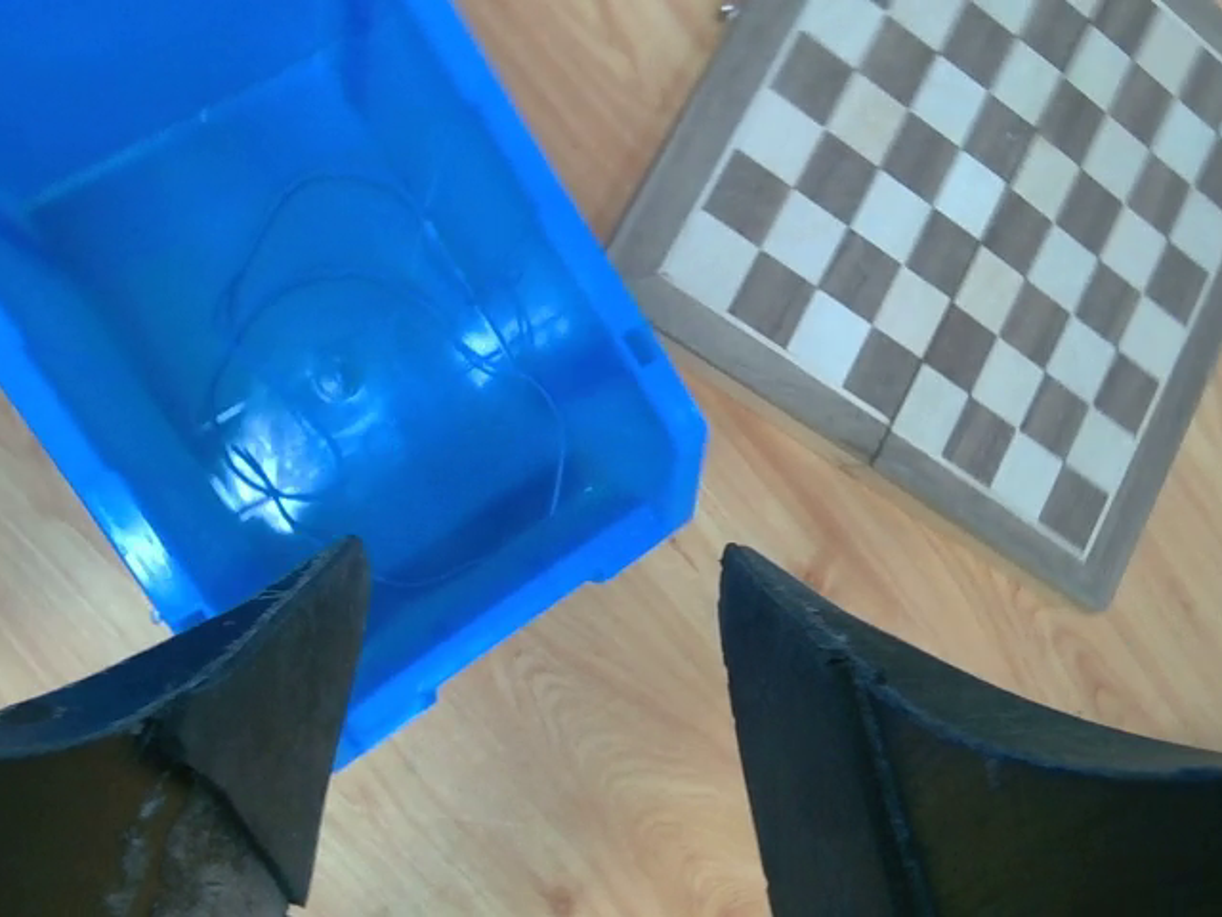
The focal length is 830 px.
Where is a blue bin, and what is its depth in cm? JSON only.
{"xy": [218, 201], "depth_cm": 31.0}
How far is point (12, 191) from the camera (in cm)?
28.1
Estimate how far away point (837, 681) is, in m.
0.089
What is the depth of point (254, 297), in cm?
31.3
